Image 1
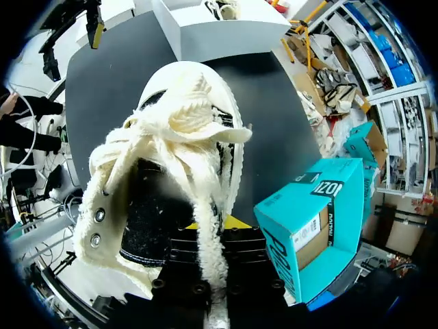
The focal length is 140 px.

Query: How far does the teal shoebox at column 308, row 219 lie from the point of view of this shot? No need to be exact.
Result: 0.19 meters
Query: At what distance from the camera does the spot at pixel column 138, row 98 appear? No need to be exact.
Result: 0.28 meters
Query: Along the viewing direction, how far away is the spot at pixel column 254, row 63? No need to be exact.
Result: 0.34 meters
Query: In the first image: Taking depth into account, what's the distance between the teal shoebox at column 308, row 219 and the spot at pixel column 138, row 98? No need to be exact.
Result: 0.43 meters
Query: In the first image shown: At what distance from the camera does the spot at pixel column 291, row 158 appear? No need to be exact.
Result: 0.36 meters
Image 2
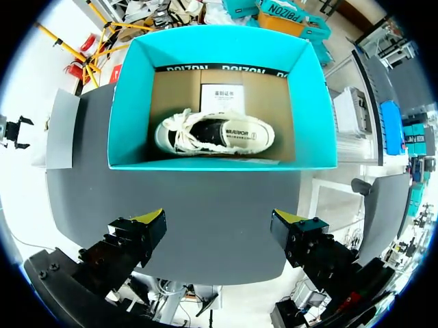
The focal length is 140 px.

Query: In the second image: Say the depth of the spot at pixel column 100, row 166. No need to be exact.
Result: 0.34 meters
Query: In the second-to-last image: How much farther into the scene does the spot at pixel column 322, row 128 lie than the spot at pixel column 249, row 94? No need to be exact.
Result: 0.83 meters
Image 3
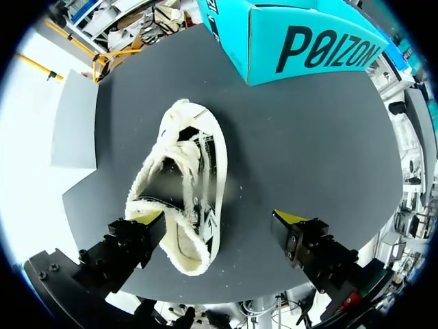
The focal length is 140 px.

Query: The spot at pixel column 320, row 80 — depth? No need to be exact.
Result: 0.20 meters
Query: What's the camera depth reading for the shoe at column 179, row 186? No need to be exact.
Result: 0.13 meters
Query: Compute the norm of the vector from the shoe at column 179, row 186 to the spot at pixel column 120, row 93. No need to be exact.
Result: 0.33 meters
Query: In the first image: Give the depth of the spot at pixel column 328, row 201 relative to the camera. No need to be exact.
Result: 0.20 meters
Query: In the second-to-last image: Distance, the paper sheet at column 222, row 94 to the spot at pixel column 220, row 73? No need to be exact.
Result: 0.07 meters
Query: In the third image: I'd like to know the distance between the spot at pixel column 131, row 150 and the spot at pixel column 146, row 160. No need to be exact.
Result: 0.14 meters
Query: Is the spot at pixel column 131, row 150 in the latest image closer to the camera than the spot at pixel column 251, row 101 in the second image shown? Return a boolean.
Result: true
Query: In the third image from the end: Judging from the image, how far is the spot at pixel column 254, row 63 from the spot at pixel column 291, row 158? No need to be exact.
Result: 0.29 meters
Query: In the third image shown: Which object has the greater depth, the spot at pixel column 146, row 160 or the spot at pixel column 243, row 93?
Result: the spot at pixel column 243, row 93
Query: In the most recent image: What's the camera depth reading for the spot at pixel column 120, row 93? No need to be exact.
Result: 0.27 meters
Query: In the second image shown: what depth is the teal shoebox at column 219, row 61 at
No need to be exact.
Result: 0.30 meters
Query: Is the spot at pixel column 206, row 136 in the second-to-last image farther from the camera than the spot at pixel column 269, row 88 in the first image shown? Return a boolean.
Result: false
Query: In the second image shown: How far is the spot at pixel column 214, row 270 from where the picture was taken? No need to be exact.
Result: 0.36 meters
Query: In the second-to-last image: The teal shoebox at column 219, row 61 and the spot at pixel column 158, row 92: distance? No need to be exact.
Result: 0.18 meters
